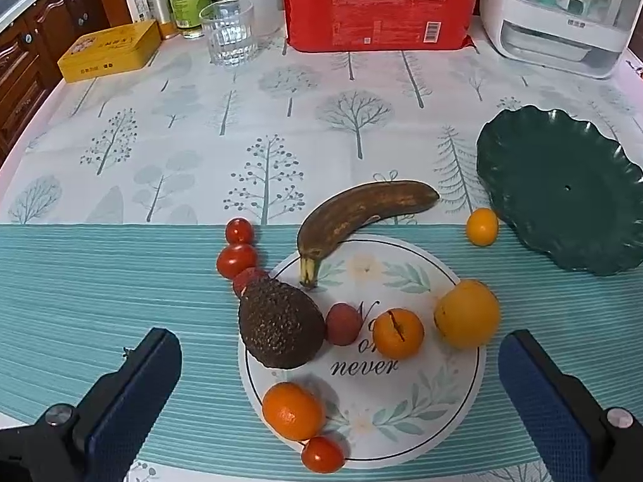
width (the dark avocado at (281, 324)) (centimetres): 6.0
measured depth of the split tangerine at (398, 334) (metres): 0.272
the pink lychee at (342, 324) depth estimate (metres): 0.286
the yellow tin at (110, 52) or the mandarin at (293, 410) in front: mandarin
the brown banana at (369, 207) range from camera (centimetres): 34.7
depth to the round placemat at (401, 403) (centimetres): 27.4
